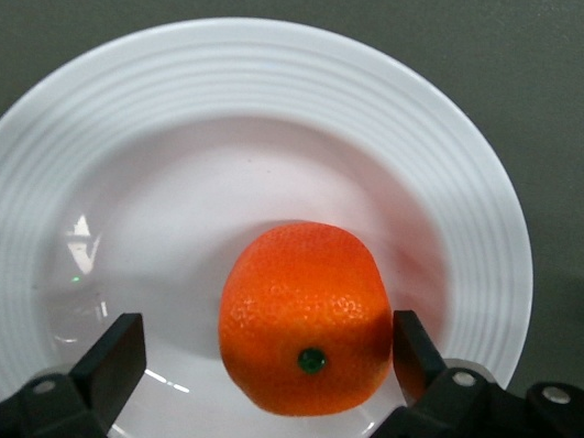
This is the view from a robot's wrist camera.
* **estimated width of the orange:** 6 centimetres.
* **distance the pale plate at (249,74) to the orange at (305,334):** 9 centimetres.
